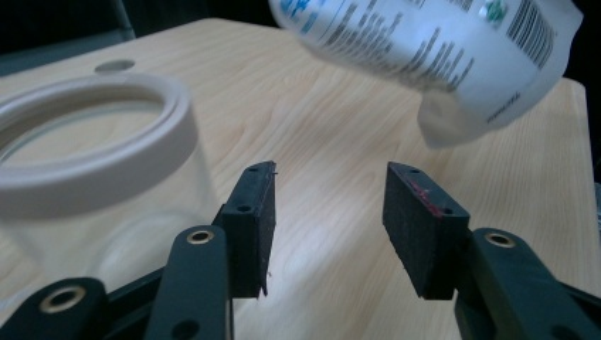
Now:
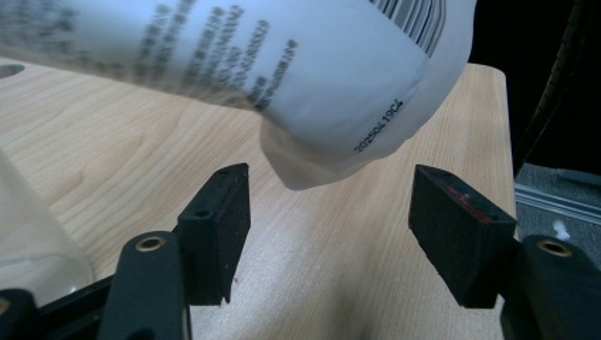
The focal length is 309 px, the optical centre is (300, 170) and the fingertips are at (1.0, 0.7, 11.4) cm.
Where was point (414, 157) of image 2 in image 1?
[496, 150]
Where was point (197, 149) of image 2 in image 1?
[292, 140]
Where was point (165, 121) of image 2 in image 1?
[260, 114]
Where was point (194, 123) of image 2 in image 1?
[286, 118]
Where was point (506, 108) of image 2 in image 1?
[586, 115]
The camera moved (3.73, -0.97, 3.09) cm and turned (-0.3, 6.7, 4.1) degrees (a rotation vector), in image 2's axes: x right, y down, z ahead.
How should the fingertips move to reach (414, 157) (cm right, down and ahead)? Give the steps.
In image 1: (496, 150)
Lens distortion: small
With the camera's turn undone = (496, 150) rotated by (0.3, -6.7, -4.1) degrees = (447, 138)
Shift in x = 447 - 414 = 33 px
Pixels from centre = 447 - 300 = 147 px
Depth = (focal length * move right - pixels from centre * move ahead) / shift = (309 * 3.73 - 147 * 3.09) / 33 = (1152.57 - 454.23) / 33 = 698.34 / 33 = 21.2 cm
Right of the camera = (x - centre x) * depth / focal length = (414 - 300) * 21.2 / 309 = 7.8 cm
Down from the camera = (y - centre y) * depth / focal length = (157 - 170) * 21.2 / 309 = -0.9 cm
Offset = (right, down, depth) - fingertips = (7.8, -0.9, 21.2) - (1.0, 0.7, 11.4) = (6.8, -1.6, 9.8) cm
Is that point where the fingertips would close? no
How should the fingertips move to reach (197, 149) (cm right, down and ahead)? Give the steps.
In image 1: (292, 140)
Lens distortion: small
With the camera's turn undone = (292, 140) rotated by (0.3, -6.7, -4.1) degrees = (253, 140)
Shift in x = 253 - 197 = 56 px
Pixels from centre = 253 - 300 = -47 px
Depth = (focal length * move right - pixels from centre * move ahead) / shift = (309 * 3.73 - (-47) * 3.09) / 56 = (1152.57 - (-145.23)) / 56 = 1297.8 / 56 = 23.2 cm
Right of the camera = (x - centre x) * depth / focal length = (197 - 300) * 23.2 / 309 = -7.7 cm
Down from the camera = (y - centre y) * depth / focal length = (149 - 170) * 23.2 / 309 = -1.6 cm
Offset = (right, down, depth) - fingertips = (-7.7, -1.6, 23.2) - (1.0, 0.7, 11.4) = (-8.7, -2.3, 11.8) cm
Is that point where the fingertips would close? no
